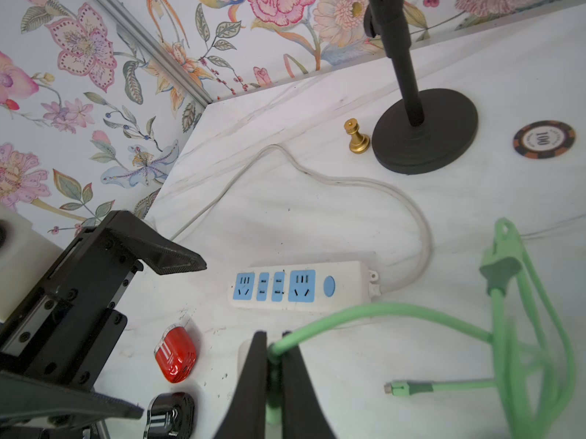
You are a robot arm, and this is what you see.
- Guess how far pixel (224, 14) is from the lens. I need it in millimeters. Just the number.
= 490
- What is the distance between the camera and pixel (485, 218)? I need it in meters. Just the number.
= 0.248
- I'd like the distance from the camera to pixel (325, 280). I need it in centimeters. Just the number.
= 27.4
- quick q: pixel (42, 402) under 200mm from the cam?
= yes
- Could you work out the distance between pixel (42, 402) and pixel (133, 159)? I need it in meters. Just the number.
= 0.696
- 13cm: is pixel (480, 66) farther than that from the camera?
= yes
